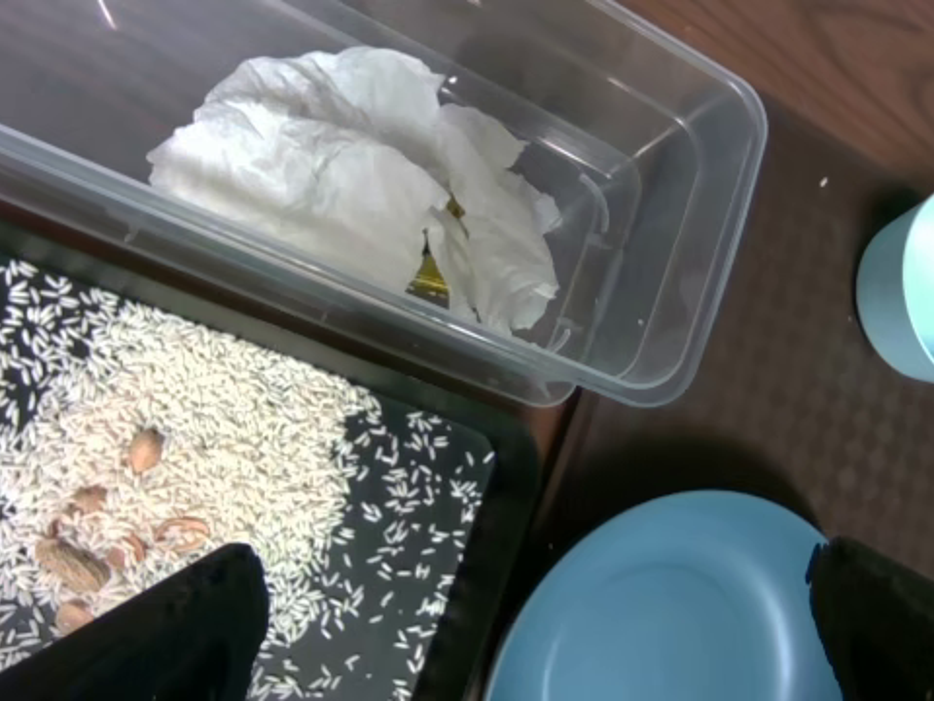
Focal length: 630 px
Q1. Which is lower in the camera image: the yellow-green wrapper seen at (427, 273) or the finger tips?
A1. The finger tips are lower in the camera image.

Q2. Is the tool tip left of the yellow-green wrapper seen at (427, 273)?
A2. nope

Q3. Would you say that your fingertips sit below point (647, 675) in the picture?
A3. Nope.

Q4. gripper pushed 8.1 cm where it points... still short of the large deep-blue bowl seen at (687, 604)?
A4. yep

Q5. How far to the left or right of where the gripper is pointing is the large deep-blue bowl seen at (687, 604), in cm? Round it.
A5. It comes to 8 cm to the right.

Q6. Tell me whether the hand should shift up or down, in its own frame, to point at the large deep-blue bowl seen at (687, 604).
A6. Move the gripper down.

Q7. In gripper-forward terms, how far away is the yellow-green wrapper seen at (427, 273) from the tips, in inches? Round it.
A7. About 6 in.

